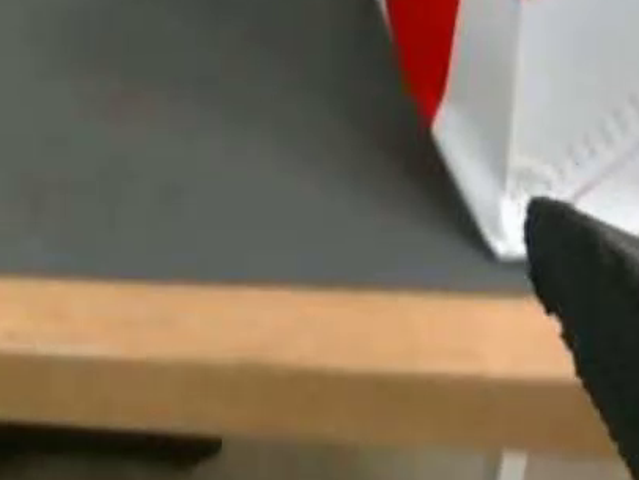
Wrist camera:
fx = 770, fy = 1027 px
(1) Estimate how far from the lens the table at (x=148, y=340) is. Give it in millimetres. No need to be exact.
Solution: 262
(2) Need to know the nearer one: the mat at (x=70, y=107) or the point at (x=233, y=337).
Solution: point at (x=233, y=337)
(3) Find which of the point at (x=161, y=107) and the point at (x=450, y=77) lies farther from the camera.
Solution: point at (x=161, y=107)
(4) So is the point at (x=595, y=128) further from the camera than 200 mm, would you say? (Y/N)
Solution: Y.
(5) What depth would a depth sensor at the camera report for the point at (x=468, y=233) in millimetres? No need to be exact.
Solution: 314
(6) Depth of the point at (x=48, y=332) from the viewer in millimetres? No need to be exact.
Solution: 260
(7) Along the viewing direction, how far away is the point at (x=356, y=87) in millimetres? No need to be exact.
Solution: 399
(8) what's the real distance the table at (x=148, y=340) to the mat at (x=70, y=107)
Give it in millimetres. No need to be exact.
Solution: 147
